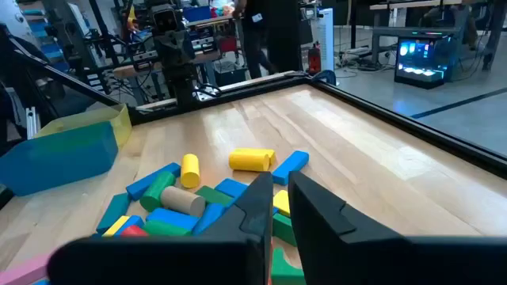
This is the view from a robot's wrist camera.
camera image wise should i go up or down to be aiming at the long blue block near [215, 209] down
how much further does the gripper need to advance to be level with the long blue block near [215, 209]
Give it in m. Round it. Just the number. 0.17
Does the TCP fall short of the green block near [282, 224] after 0.27 m along its heading? (Y/N) N
Test item: indicate whether the long blue block near [215, 209] is located left or right of the gripper. left
Figure out whether the green block near [282, 224] lies left or right of the hand. right
